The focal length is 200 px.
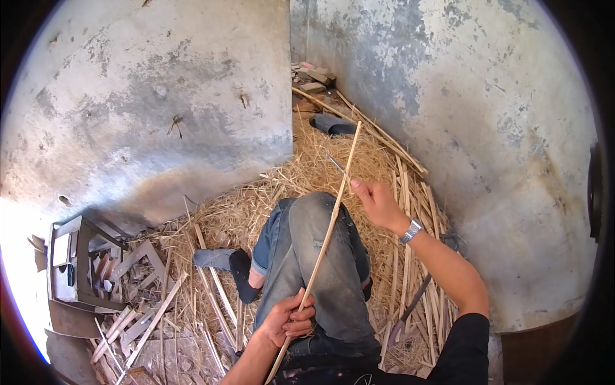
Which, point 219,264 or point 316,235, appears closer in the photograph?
point 316,235

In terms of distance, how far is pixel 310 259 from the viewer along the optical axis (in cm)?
39.1

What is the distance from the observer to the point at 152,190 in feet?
2.357

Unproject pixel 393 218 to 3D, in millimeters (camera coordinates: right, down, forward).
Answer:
(179, 49, 352)

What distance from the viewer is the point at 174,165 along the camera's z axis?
695 millimetres

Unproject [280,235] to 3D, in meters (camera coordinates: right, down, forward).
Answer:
(-0.052, 0.111, 0.507)

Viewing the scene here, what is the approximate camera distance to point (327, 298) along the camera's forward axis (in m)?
0.374

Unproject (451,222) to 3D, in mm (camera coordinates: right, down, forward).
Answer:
(838, 165, 859)

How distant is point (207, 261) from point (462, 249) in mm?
1318

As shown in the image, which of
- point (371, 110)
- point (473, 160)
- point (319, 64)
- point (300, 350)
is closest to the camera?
point (300, 350)

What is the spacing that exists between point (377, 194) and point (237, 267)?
2.163ft

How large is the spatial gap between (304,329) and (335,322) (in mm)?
95

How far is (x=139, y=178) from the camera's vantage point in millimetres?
631

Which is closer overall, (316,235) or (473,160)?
(316,235)

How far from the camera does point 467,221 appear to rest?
738 mm

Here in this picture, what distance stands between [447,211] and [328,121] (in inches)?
32.39

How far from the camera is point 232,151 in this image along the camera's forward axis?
0.791m

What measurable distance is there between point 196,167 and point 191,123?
0.239m

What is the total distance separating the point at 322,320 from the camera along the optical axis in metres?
0.393

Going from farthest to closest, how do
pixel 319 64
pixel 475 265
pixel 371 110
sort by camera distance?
pixel 319 64, pixel 371 110, pixel 475 265

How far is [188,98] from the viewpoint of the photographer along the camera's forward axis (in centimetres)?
50.7

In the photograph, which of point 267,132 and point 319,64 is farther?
point 319,64

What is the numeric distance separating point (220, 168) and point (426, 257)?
837mm
